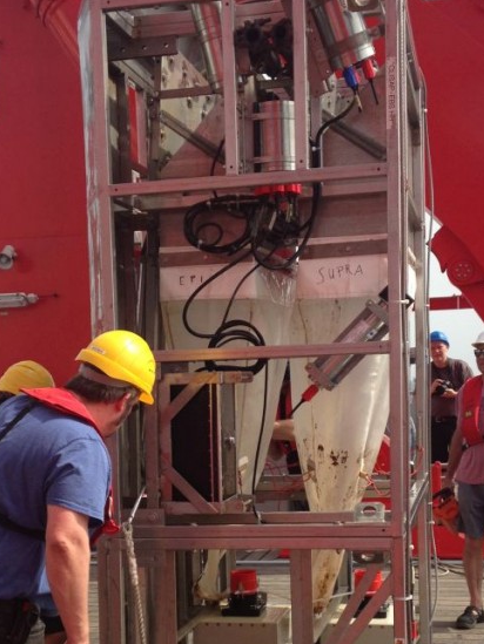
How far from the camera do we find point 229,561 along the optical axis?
4688 millimetres

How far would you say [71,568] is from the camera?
2522mm

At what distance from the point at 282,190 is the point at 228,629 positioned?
177 cm

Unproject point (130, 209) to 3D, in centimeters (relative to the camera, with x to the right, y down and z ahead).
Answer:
(-43, -43, 392)

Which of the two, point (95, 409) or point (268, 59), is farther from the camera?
point (268, 59)

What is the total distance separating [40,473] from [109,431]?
0.35 metres

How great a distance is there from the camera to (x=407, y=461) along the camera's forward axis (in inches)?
136

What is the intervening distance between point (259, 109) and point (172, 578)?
1.74m

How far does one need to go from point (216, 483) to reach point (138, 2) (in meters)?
1.78

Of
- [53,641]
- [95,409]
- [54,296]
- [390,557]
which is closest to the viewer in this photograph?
[95,409]

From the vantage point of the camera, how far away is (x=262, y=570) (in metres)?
7.92

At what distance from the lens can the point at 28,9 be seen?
10.9 metres

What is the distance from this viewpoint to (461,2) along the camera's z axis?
283 inches

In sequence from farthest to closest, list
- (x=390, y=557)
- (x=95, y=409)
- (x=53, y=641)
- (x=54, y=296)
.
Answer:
(x=54, y=296) → (x=53, y=641) → (x=390, y=557) → (x=95, y=409)

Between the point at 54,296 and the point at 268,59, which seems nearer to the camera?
the point at 268,59

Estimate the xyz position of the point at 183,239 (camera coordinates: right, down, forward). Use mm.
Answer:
(-225, -314, 3901)

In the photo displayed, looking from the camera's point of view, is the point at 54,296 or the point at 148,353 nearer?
the point at 148,353

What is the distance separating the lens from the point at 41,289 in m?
10.8

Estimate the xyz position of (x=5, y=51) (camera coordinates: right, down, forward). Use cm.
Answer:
(-254, -288, 1102)

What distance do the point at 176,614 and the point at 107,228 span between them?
1.57m

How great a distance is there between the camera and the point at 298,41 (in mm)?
3446

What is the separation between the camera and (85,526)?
260 cm

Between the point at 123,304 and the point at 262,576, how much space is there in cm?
429
